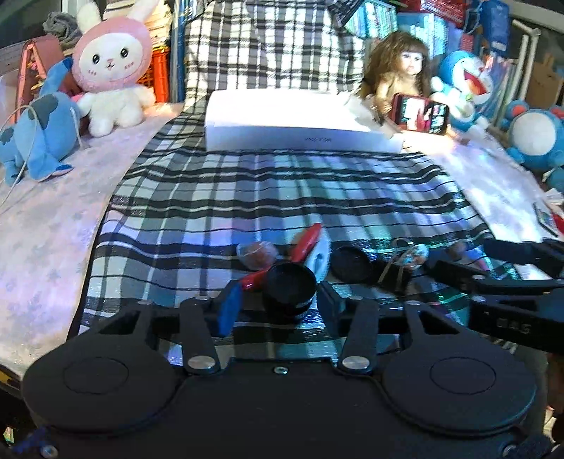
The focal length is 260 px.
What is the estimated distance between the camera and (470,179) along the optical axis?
0.353 metres

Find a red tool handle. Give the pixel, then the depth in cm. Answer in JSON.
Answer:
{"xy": [305, 242], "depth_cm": 20.8}

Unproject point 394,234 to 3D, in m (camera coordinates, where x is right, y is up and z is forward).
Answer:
(0.107, -0.012, 0.233)

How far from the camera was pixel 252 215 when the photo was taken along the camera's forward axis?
24.3 cm

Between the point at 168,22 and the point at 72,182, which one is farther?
the point at 168,22

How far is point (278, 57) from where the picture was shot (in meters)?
0.487

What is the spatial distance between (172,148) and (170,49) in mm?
325

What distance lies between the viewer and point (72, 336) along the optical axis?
0.131m

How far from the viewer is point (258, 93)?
494 mm

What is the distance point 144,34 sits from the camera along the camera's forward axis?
1.150 feet

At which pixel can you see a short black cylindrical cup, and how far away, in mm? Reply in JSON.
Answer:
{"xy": [291, 288], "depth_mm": 157}

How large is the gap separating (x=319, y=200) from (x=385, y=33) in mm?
630

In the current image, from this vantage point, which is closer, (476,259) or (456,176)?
(476,259)

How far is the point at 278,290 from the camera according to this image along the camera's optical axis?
156 millimetres

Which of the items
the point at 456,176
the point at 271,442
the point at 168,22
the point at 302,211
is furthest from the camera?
the point at 168,22

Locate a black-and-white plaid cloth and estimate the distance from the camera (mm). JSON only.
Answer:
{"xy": [282, 191], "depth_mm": 273}

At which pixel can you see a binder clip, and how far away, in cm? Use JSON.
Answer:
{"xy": [395, 275], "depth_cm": 18.4}

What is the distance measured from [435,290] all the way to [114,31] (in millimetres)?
587

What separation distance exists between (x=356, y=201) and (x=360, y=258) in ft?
0.283

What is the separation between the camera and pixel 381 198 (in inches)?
10.84

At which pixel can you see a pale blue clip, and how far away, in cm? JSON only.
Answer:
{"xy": [319, 258], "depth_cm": 19.8}

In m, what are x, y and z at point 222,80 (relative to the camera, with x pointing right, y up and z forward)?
(-0.119, 0.292, 0.482)

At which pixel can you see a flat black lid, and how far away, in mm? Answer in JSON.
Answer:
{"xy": [351, 263], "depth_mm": 199}
